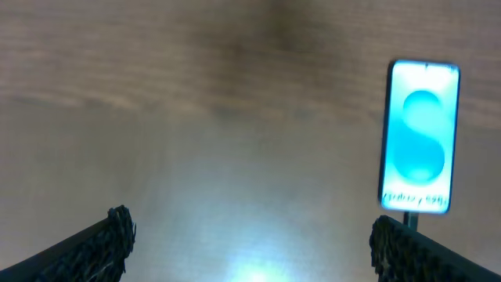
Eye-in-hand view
Operator: The phone length?
a. 29.0 cm
b. 16.0 cm
Robot: b.
Operator: How wide is the phone where the fingers would close on it?
a. 12.9 cm
b. 21.5 cm
c. 7.7 cm
Robot: c.
Operator: I want to know how far the phone is from the camera.
a. 14.5 cm
b. 4.3 cm
c. 26.6 cm
d. 7.9 cm
Robot: c.
